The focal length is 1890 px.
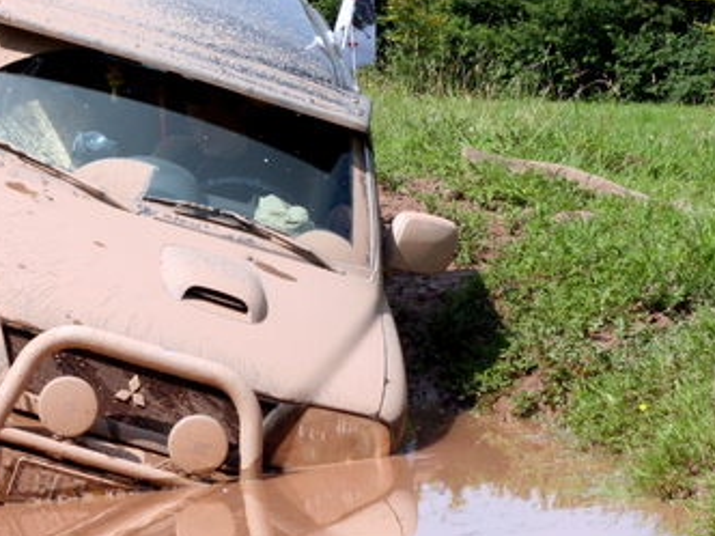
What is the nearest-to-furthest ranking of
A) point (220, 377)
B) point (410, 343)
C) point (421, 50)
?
1. point (220, 377)
2. point (410, 343)
3. point (421, 50)

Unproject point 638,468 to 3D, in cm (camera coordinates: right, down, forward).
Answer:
(93, 67, 645)

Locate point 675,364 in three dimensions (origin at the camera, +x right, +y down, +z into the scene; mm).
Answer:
(1225, 371, 7461)

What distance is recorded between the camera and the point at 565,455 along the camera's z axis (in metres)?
7.10

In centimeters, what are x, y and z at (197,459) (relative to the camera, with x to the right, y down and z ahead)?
(-50, 59, 591)

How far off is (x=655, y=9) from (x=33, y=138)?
1394 inches

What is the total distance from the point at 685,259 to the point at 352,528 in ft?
10.5

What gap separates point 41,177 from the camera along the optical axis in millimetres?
6458

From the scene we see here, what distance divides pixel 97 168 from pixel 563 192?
4.18m

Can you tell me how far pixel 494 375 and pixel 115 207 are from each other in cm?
220

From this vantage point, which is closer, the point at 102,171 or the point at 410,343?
the point at 102,171

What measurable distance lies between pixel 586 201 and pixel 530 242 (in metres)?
0.96

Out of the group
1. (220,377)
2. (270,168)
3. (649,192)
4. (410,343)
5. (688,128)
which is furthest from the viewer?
(688,128)

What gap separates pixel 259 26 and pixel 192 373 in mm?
2190

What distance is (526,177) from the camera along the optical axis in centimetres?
1059

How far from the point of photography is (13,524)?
223 inches

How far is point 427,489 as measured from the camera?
644 cm

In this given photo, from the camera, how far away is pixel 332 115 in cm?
697

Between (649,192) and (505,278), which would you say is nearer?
(505,278)

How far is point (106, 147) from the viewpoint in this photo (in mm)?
6727

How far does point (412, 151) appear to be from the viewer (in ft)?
37.9

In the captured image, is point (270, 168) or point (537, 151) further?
point (537, 151)

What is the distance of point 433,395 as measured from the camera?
8116 millimetres
